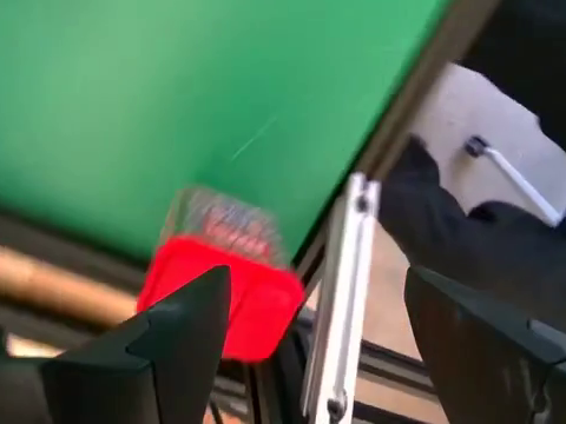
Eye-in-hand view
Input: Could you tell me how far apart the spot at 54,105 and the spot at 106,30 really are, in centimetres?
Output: Going straight from the spot at 54,105 to the spot at 106,30 covers 5 centimetres.
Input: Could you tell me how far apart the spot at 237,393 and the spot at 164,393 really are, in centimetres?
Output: Going straight from the spot at 237,393 to the spot at 164,393 covers 18 centimetres.
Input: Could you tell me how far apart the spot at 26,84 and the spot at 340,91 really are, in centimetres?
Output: Going straight from the spot at 26,84 to the spot at 340,91 covers 17 centimetres.
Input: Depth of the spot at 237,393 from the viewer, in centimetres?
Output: Relative to the camera, the spot at 237,393 sits at a depth of 23 centimetres.
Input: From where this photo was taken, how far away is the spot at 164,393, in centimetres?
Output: From the viewpoint of this photo, the spot at 164,393 is 6 centimetres away.
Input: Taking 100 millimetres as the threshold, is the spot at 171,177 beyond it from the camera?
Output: Yes.
